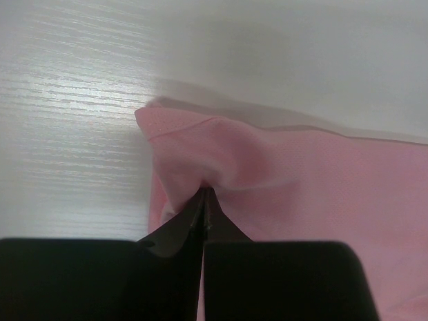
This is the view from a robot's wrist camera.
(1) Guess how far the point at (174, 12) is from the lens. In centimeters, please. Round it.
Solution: It's about 12 centimeters away.
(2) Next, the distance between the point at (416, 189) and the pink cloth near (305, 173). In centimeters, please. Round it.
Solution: Best guess: 8 centimeters.
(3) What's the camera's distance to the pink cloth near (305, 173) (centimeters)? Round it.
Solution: I'd estimate 15 centimeters.
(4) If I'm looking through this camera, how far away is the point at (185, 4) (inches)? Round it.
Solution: The camera is 5 inches from the point at (185, 4).
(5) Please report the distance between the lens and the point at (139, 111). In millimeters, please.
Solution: Roughly 133 millimeters.
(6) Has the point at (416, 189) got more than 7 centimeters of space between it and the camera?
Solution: Yes.
